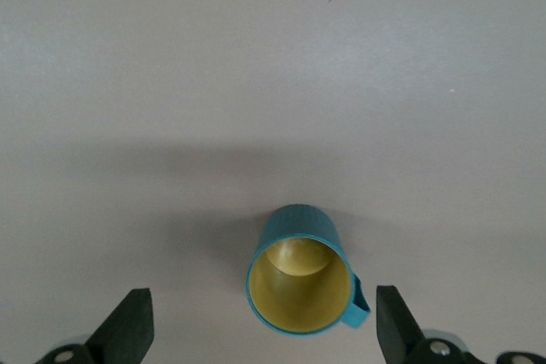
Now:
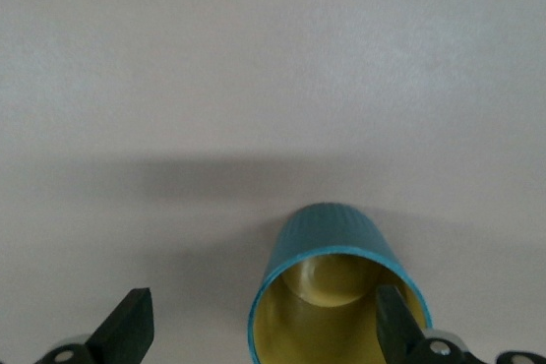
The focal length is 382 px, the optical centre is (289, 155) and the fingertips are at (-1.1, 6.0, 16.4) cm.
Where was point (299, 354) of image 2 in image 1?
[276, 301]
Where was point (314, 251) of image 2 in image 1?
[289, 236]
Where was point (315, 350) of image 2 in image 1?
[286, 300]
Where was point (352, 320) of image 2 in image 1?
[313, 285]
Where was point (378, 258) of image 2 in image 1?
[331, 245]
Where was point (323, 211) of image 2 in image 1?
[296, 209]
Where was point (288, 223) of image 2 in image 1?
[272, 216]
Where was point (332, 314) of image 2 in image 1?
[299, 280]
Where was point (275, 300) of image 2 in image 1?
[261, 267]
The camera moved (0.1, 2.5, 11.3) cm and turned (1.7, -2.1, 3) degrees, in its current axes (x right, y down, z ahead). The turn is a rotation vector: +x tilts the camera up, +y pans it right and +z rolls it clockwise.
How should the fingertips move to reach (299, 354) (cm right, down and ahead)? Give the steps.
Same point in image 1: (276, 301)
Lens distortion: small
Corrected for the turn = (276, 301) rotated by (-1.7, 2.1, -3) degrees = (298, 314)
Disparity in y = 314 - 354 = -40 px
Pixels from centre = 314 - 155 = 159 px
Depth = (focal length * move down - pixels from centre * move ahead) / disparity = (382 * 2.5 - 159 * 11.3) / (-40) = (955 - 1796.7) / (-40) = -841.7 / (-40) = 21.0 cm
Right of the camera = (x - centre x) * depth / focal length = (299 - 289) * 21.0 / 382 = 0.5 cm
Down from the camera = (y - centre y) * depth / focal length = (354 - 155) * 21.0 / 382 = 10.9 cm
From the fingertips = (right, down, depth) - fingertips = (0.5, 10.9, 21.0) - (-1.1, 6.0, 16.4) = (1.6, 4.9, 4.6) cm
Is that point where the fingertips would close? no
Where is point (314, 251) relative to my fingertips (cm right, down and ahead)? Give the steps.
Same point in image 1: (289, 236)
Lens distortion: small
Corrected for the turn = (289, 236) rotated by (-1.7, 2.1, -3) degrees = (308, 248)
Disparity in x = 308 - 314 = -6 px, too small to triangulate
Estimated depth: about 16.5 cm
Right of the camera = (x - centre x) * depth / focal length = (314 - 289) * 16.5 / 382 = 1.1 cm
Down from the camera = (y - centre y) * depth / focal length = (251 - 155) * 16.5 / 382 = 4.1 cm
From the fingertips = (right, down, depth) - fingertips = (1.1, 4.1, 16.5) - (-1.1, 6.0, 16.4) = (2.2, -1.9, 0.1) cm
Is that point where the fingertips would close? maybe
